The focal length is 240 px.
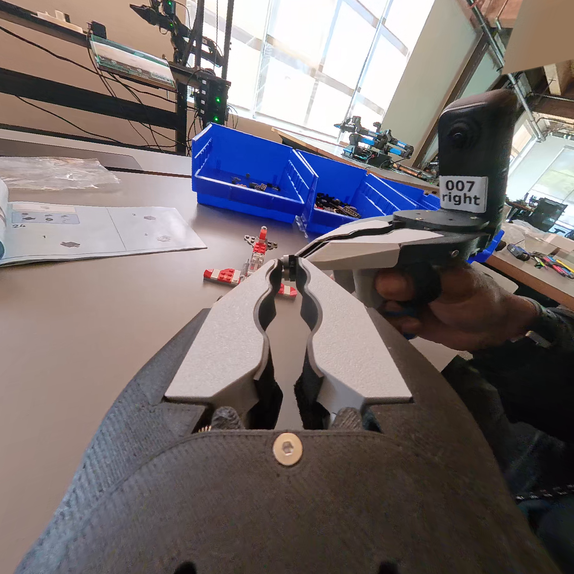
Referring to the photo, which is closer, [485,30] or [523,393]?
[523,393]

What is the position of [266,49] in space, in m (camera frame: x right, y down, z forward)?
(-0.208, -2.405, 2.441)

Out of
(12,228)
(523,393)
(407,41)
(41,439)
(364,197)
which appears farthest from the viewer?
(407,41)

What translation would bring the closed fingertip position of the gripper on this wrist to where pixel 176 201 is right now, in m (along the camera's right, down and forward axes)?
(-0.196, -0.135, 0.273)

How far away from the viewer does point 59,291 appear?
0.701 feet

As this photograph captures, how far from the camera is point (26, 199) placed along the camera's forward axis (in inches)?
12.03

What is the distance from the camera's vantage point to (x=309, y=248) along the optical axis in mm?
165

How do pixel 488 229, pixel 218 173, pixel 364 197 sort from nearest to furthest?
pixel 488 229 → pixel 218 173 → pixel 364 197

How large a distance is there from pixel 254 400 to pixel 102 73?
2556mm

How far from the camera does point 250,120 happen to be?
2.708 meters

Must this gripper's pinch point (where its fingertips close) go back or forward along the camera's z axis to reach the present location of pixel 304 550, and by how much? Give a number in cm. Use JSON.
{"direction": "back", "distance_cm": 11.4}

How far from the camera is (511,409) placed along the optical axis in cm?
22.8

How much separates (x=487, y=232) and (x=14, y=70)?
263.2cm

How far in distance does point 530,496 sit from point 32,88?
2.545m

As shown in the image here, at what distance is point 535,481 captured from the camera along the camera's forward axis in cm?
21.4

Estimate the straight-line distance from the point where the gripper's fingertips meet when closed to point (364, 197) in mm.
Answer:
587

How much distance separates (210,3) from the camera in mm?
1966

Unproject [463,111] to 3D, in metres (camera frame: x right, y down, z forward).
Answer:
(0.123, -0.122, 0.168)

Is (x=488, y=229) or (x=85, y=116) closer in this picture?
(x=488, y=229)

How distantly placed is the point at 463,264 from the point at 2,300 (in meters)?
0.363

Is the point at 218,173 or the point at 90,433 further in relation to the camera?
the point at 218,173

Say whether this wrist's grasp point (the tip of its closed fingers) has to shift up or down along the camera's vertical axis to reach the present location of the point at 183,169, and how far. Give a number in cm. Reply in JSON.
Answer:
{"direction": "up", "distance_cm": 26.2}

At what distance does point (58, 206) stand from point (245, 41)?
299.3 cm

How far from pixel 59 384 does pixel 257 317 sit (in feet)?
0.535

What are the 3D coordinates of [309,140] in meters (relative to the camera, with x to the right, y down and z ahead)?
(0.241, -1.559, 2.572)

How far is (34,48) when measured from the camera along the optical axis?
1513 mm

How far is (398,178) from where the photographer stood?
197.2cm
